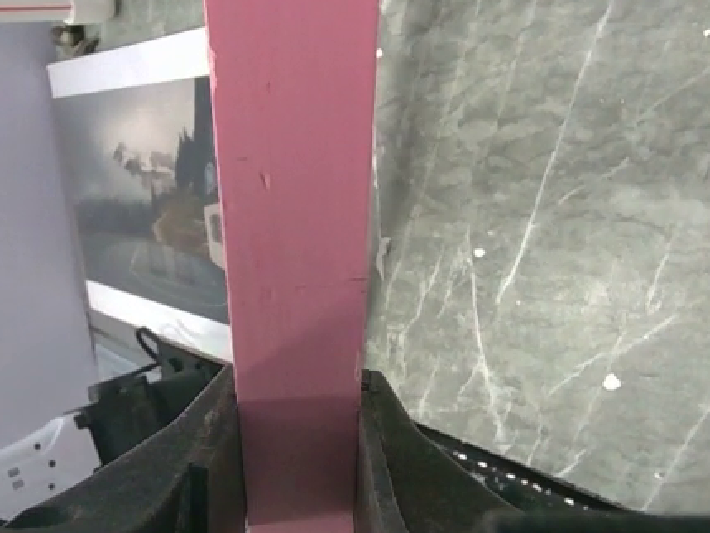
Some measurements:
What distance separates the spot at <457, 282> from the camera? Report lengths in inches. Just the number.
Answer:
18.1
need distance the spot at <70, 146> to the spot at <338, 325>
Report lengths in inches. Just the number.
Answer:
32.0
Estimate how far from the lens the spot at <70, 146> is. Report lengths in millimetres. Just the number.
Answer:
837
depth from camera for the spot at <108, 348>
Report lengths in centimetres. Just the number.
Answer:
90.0
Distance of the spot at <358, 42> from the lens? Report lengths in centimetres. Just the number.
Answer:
8.8
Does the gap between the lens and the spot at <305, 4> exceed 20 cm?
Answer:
No.
